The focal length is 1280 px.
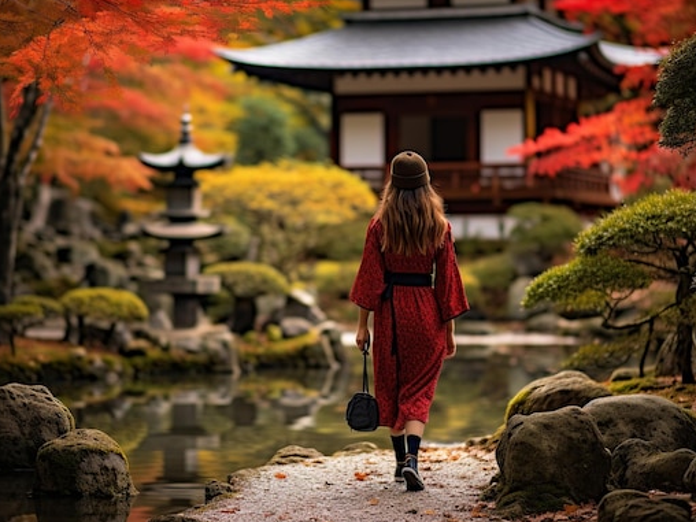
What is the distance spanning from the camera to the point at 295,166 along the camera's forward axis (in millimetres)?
25906

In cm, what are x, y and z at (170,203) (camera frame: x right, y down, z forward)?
(-293, -95, 2112)

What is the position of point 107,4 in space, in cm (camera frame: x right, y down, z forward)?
(-160, -171, 854)

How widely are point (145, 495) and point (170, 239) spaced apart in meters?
12.2

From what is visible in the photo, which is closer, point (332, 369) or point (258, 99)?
point (332, 369)

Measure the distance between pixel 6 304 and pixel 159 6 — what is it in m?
9.61

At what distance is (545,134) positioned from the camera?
21133 millimetres

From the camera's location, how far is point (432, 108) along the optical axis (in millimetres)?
31415

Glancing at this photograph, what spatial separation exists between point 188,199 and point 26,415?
1200 cm

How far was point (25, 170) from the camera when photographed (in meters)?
17.6

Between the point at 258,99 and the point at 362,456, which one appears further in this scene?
the point at 258,99

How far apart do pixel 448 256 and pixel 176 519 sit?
2398 mm

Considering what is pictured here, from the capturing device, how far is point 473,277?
2707 centimetres

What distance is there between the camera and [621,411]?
8.09m

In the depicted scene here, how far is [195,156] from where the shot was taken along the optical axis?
67.8ft

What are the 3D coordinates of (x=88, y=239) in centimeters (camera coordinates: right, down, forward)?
(-603, -51, 2974)

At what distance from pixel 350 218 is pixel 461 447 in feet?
50.9

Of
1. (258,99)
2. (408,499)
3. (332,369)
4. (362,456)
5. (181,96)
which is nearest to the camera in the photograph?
(408,499)

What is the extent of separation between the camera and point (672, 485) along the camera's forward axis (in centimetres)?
709

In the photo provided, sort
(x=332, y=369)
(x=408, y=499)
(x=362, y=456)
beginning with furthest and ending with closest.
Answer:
(x=332, y=369) → (x=362, y=456) → (x=408, y=499)

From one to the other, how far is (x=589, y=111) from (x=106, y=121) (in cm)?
1413

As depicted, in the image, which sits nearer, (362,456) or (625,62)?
(362,456)

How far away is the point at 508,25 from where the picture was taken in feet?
103
